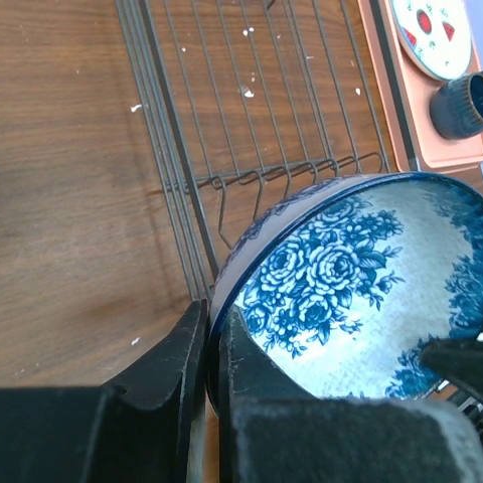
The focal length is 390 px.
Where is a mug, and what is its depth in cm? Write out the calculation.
Location: (465, 106)
Opposite edges: (455, 80), (474, 135)
Span in the image = sqrt((474 - 455)**2 + (135 - 80)**2) = 58 px
Actual span ~ 8.2 cm
Depth = focal length * actual span / span in the image = 390 * 8.2 / 58 = 55.1 cm
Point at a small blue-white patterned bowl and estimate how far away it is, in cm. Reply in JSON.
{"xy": [366, 267], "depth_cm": 17.5}
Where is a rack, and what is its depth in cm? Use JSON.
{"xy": [259, 103], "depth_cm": 42.9}
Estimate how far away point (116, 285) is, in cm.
32.2
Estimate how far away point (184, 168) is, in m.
0.37
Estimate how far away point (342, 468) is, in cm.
3.0
